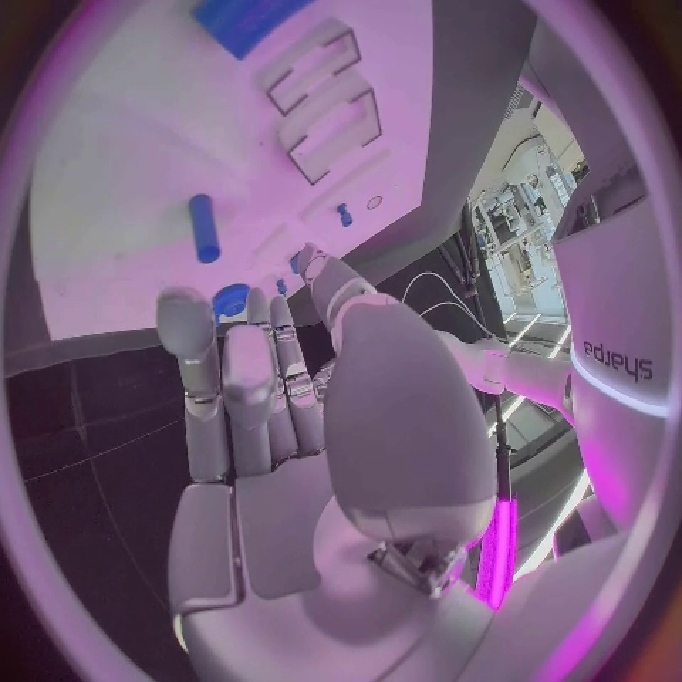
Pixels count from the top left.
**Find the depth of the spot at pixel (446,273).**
approximately 666 millimeters

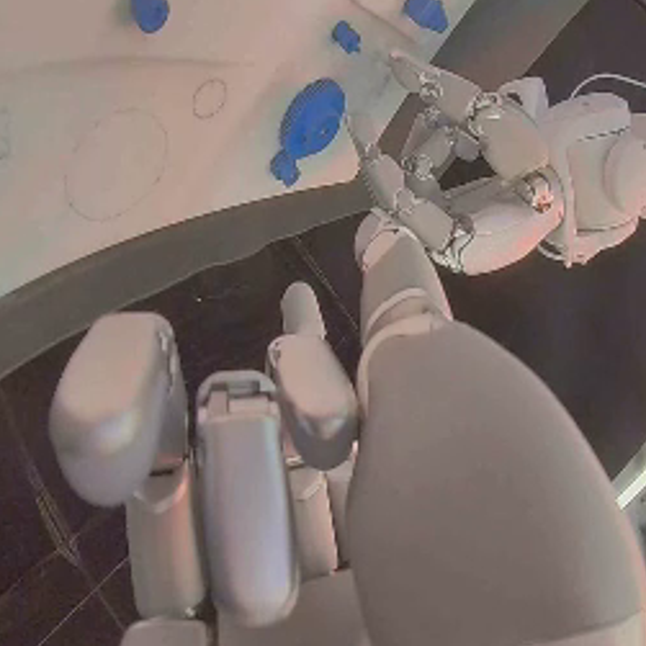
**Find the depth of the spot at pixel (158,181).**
approximately 219 millimeters

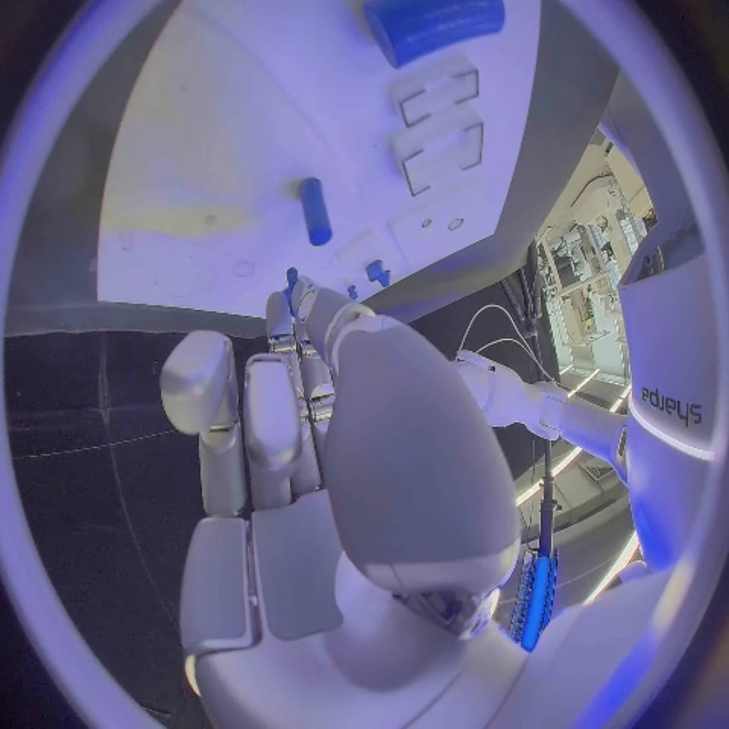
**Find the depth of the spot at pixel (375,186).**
approximately 155 millimeters

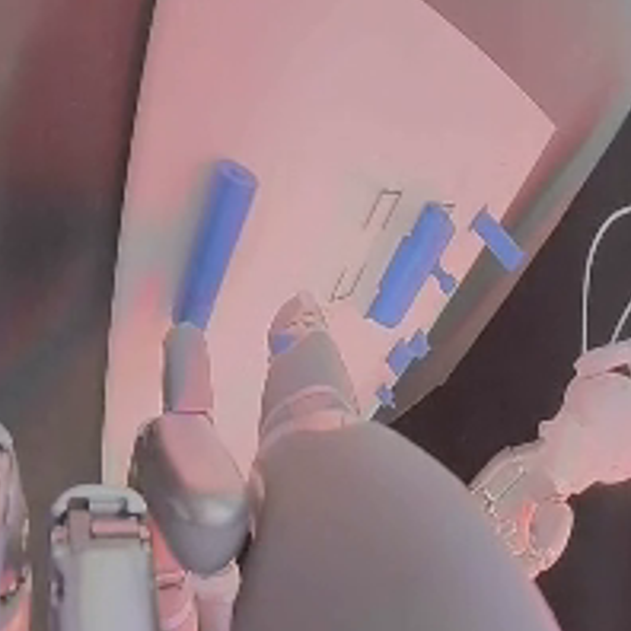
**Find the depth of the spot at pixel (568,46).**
approximately 282 millimeters

